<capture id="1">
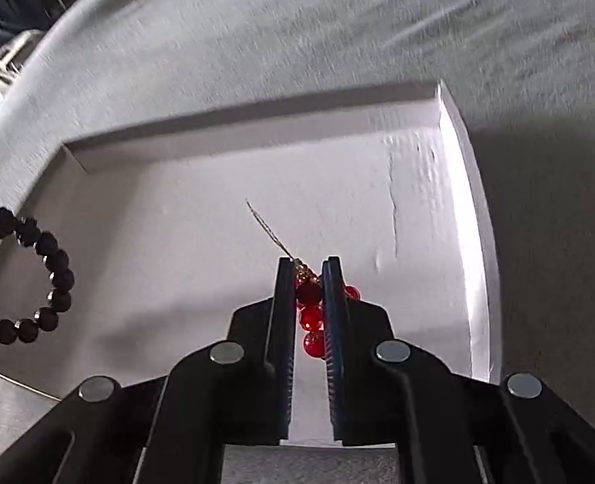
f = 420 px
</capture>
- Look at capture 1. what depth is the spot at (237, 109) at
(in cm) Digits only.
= 25.1
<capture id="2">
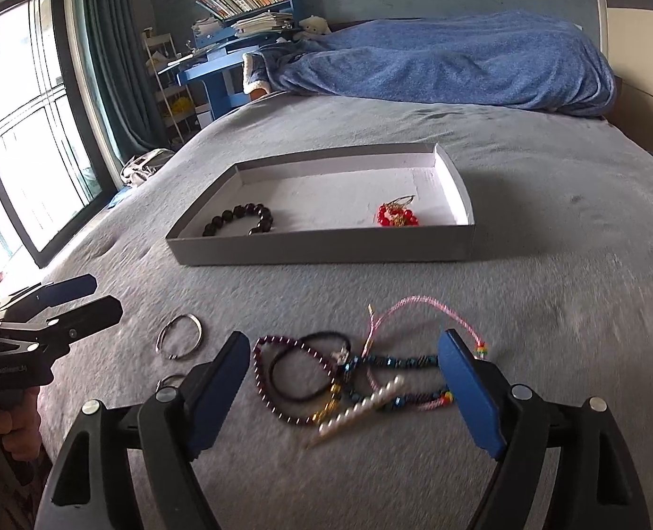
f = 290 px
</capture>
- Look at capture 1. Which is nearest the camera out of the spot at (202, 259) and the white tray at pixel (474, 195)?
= white tray at pixel (474, 195)
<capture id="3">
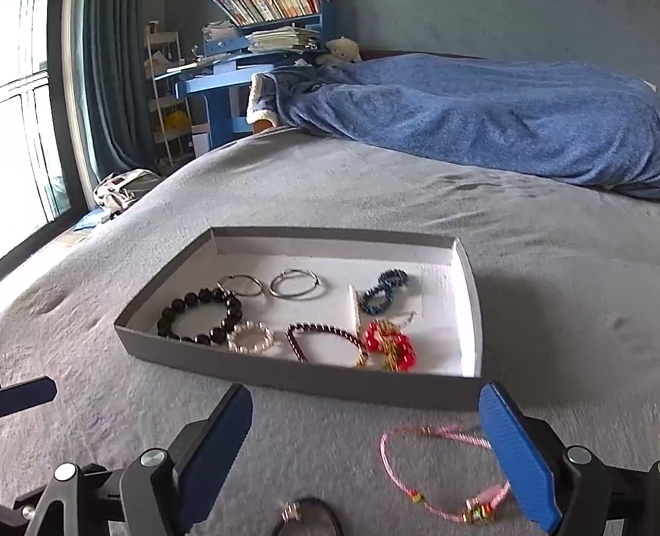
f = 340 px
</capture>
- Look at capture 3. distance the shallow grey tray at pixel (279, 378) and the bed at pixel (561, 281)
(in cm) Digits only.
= 32.8
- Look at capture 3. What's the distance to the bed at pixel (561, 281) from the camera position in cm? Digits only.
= 33.1
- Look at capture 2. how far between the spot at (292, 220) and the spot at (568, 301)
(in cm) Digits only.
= 28.0
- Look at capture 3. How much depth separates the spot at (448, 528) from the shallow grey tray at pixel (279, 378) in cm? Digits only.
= 8.7
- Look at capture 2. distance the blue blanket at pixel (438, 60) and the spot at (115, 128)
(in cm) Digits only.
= 190.1
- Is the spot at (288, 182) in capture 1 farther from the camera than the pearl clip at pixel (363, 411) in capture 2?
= yep
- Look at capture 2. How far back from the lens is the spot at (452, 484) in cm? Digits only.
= 10.5
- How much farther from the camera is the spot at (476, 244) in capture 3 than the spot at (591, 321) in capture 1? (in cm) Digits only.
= 25.7
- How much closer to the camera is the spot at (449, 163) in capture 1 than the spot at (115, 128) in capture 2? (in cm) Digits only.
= 117.2
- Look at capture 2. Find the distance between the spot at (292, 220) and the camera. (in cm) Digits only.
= 31.4
